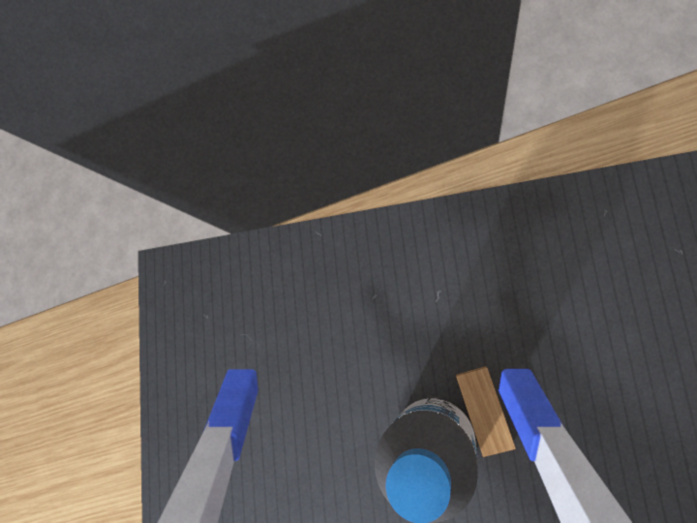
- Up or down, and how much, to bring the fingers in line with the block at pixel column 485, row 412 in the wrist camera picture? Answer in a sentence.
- The end-effector-frame vertical offset from the gripper line to the block at pixel column 485, row 412 comes out to 114 mm down.
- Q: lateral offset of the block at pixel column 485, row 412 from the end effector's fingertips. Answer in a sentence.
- The side offset from the fingertips to the block at pixel column 485, row 412 works out to 82 mm right.
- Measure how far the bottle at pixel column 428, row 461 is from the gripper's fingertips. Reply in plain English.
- Straight-line range from the fingertips to the bottle at pixel column 428, row 461: 80 mm.
